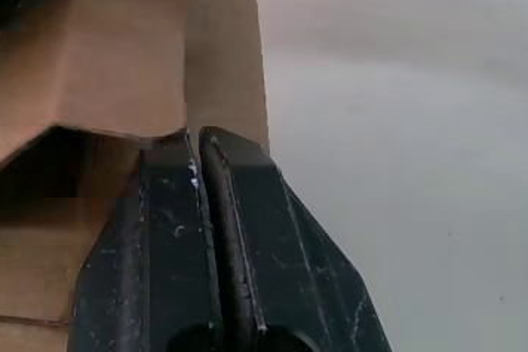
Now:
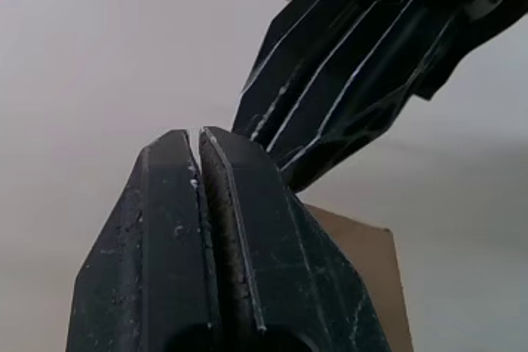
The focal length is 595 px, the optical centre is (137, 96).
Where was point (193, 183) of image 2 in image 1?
on the gripper
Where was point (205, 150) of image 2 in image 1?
on the gripper
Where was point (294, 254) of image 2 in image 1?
on the gripper
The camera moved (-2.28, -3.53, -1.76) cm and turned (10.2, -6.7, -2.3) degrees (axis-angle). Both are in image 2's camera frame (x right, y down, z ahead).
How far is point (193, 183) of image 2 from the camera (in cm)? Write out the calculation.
Same point in image 1: it moves with the camera, so can't triangulate
Depth ~ 7.5 cm
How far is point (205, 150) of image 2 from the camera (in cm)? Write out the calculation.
Same point in image 1: it moves with the camera, so can't triangulate
Depth ~ 8.5 cm
